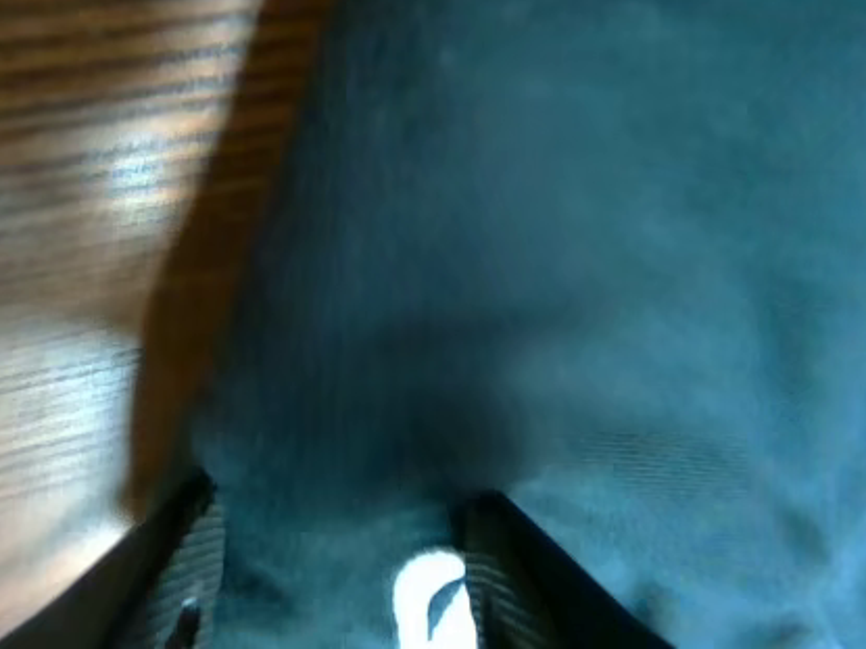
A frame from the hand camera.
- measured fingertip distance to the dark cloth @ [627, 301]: 2.5 inches
